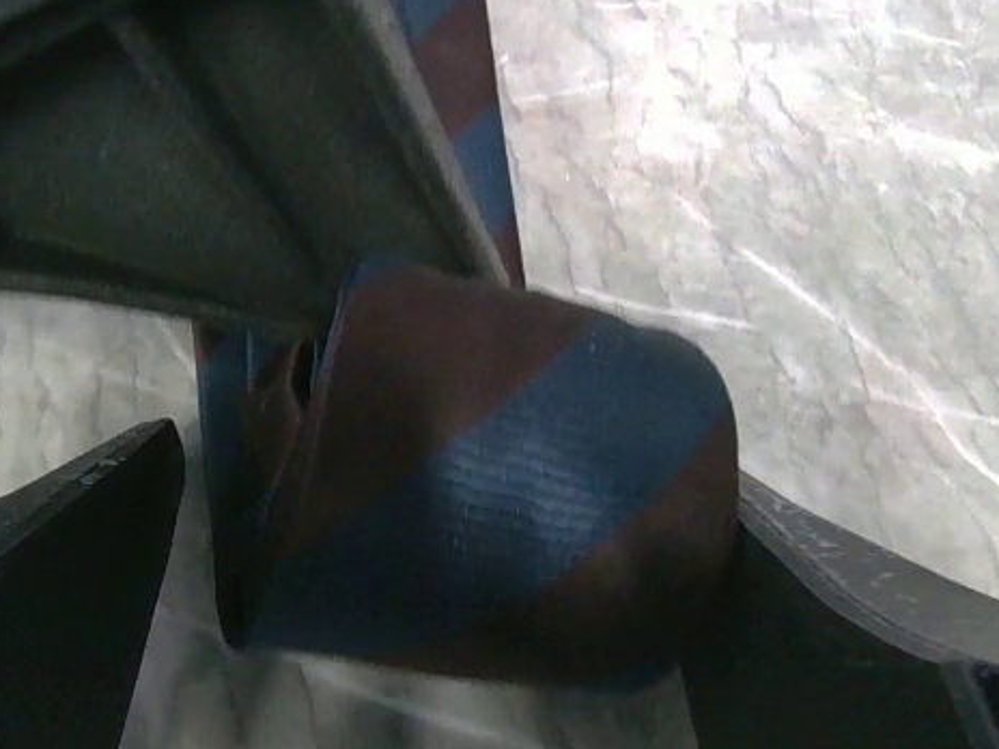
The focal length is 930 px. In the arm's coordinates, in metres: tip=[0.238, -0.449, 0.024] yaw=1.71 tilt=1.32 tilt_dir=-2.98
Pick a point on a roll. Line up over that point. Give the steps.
Roll: at (491, 489)
Going straight down, the gripper lands at: (419, 465)
Error right in the image: about 0.014 m
Error up in the image: about -0.019 m
Image right, in the arm's axes = (cos(yaw), sin(yaw)) = (cos(1.71), sin(1.71)) = (-0.139, 0.990)
Image up, in the arm's axes = (-sin(yaw), cos(yaw)) = (-0.990, -0.139)
Move = error right * image right + error up * image up = 0.014 * (-0.139, 0.990) + (-0.019) * (-0.990, -0.139) = (0.017, 0.017) m
Goal = tip + move = (0.238, -0.449) + (0.017, 0.017) = (0.255, -0.432) m
Length of the move = sqrt(0.017^2 + 0.017^2) = 0.024 m
Lined up before the move (within 0.02 m)? 0.024 >= 0.02, so no
